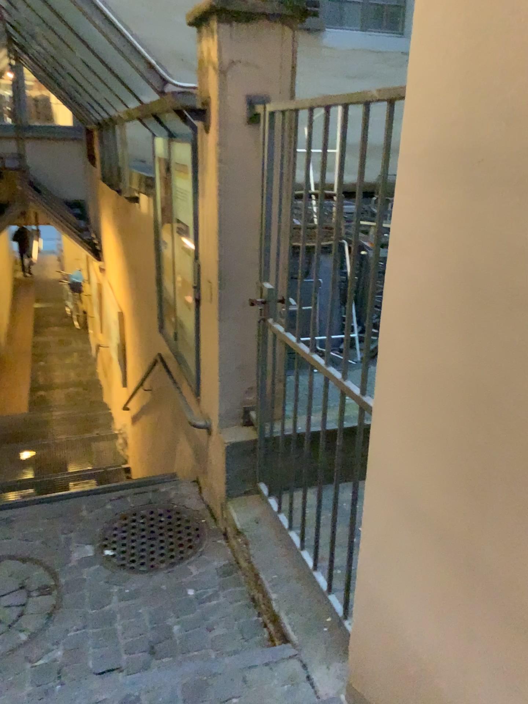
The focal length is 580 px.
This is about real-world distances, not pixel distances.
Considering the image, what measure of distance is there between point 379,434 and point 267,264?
1290 millimetres

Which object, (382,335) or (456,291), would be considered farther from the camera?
(382,335)

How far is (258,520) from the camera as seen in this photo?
8.72 feet

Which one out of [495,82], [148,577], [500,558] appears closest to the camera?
[495,82]

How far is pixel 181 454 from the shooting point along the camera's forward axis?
371 centimetres

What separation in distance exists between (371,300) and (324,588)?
3.78 ft

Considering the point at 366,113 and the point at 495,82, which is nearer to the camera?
the point at 495,82

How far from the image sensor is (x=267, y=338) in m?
2.68

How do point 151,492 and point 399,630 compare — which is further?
point 151,492

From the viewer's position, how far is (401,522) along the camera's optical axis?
4.13 feet

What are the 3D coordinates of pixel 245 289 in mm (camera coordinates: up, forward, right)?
(243, 2547, -79)

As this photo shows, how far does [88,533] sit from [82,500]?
0.86 ft

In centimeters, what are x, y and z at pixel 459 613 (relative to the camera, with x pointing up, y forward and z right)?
(-50, 109, 37)

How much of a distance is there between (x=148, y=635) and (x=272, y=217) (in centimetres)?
171

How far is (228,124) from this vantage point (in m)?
2.37

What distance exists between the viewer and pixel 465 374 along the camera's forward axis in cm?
100

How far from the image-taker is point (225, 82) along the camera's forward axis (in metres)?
2.31

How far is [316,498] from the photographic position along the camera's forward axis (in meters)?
2.27

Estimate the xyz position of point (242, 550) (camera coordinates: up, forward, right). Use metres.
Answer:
(-0.91, 2.56, -0.09)

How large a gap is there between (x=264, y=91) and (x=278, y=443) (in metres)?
1.54

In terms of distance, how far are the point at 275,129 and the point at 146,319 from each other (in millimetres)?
2602

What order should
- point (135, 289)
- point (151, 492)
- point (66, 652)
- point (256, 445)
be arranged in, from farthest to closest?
point (135, 289)
point (151, 492)
point (256, 445)
point (66, 652)

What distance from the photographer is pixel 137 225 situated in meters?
4.50
